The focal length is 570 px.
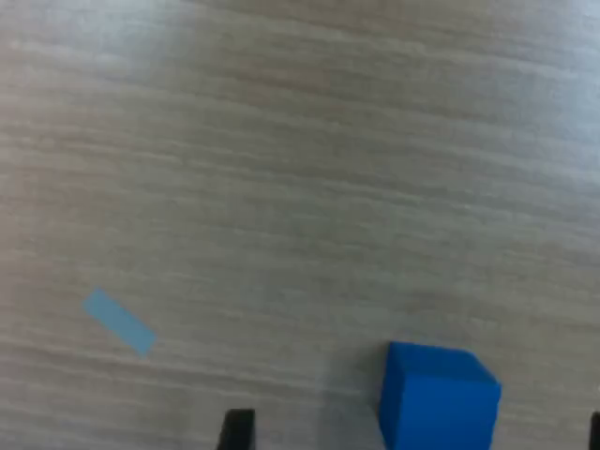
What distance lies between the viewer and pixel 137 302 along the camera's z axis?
0.559 ft

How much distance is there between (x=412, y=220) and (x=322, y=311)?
38 mm

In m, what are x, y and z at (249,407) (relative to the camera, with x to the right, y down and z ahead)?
(-0.015, 0.055, 0.175)

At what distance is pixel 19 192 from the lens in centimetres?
16.5

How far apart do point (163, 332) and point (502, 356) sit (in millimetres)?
103

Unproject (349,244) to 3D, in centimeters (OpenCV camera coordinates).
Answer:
(1.5, 0.5, 16.9)

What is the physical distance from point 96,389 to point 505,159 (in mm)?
139

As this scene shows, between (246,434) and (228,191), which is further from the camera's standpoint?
(228,191)

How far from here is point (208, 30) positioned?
0.16m

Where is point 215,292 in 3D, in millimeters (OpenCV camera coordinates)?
(-25, 20, 170)

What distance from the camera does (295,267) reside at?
0.17m

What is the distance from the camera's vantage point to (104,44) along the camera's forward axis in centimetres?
16.0

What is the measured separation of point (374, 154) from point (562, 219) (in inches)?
2.32

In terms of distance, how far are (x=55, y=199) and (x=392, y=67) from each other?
0.338 ft

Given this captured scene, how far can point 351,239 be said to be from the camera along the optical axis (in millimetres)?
169

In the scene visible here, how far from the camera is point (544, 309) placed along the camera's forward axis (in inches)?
6.84

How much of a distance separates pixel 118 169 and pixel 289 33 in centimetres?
6.2

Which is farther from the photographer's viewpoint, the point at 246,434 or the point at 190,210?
the point at 190,210

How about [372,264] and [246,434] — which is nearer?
[246,434]

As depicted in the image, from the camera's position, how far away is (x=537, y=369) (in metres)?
0.18

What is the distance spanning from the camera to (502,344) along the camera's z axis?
175 mm
